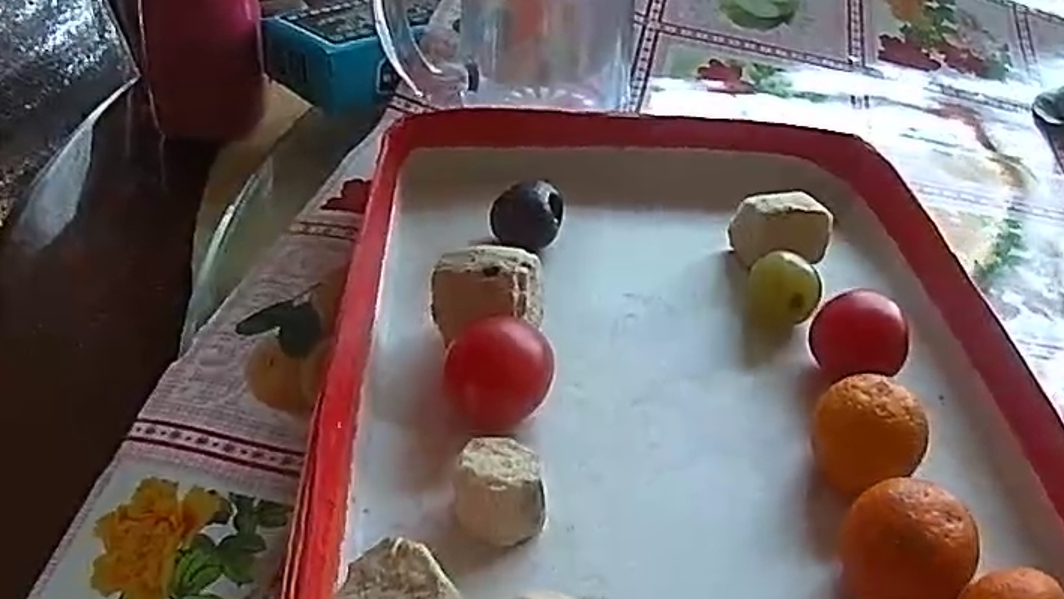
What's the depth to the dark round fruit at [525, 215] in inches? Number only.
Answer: 13.1
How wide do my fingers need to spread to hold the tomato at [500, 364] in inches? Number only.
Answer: 1.3
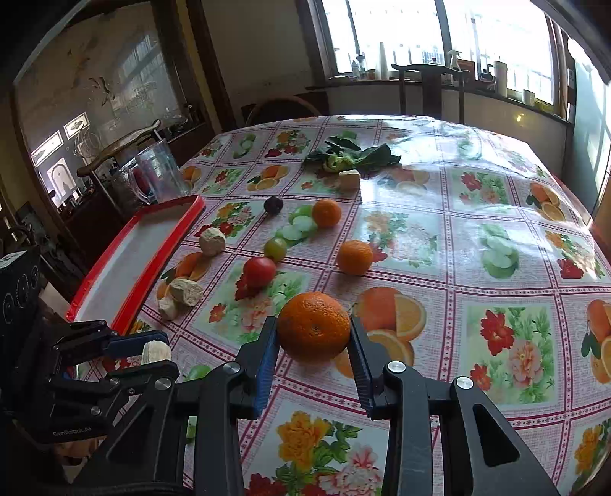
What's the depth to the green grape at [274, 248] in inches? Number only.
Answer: 9.8
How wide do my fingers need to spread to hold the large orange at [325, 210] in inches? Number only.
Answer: 1.4
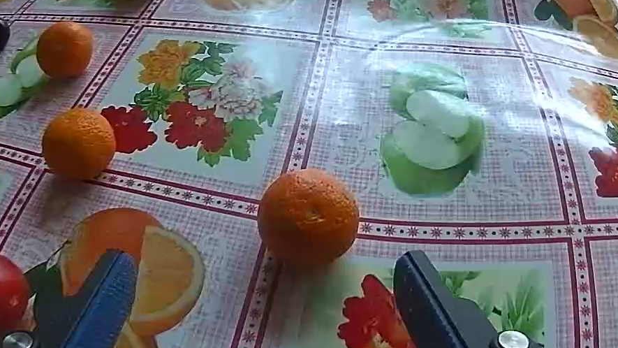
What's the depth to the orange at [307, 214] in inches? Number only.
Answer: 5.7
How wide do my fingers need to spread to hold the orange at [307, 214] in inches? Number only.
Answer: 1.4
